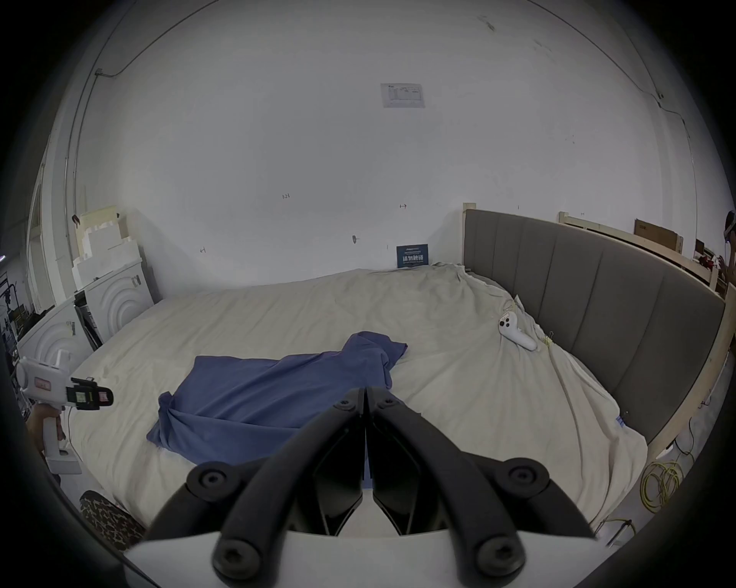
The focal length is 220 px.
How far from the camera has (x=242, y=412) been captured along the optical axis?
37.0cm

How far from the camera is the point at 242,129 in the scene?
84.1 cm

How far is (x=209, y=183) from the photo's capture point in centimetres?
94.8

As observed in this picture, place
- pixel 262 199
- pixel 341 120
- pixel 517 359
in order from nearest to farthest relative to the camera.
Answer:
pixel 517 359 < pixel 341 120 < pixel 262 199

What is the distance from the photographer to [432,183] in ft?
3.365

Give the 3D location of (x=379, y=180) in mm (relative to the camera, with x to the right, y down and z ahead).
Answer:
(57, -585, 1019)

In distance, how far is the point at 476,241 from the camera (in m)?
0.891

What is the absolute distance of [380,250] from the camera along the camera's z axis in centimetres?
116.5

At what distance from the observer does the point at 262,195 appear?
3.323 ft

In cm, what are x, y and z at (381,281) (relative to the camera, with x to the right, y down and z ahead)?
(5.9, -5.8, 97.5)

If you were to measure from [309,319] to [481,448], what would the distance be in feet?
2.018

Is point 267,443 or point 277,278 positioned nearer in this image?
point 267,443

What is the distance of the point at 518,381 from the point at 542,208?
4.277 feet

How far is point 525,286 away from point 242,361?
869 millimetres

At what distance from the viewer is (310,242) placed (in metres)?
1.132

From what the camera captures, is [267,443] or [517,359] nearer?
[267,443]

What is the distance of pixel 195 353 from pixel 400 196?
3.713ft

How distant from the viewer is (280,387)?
0.441m

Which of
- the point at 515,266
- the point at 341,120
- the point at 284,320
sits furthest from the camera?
the point at 341,120

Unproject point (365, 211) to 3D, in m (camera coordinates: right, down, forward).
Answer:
(-0.014, -0.433, 1.082)

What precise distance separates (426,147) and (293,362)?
3.762 feet

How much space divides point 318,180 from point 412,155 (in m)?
0.502

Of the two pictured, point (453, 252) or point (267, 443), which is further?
point (453, 252)
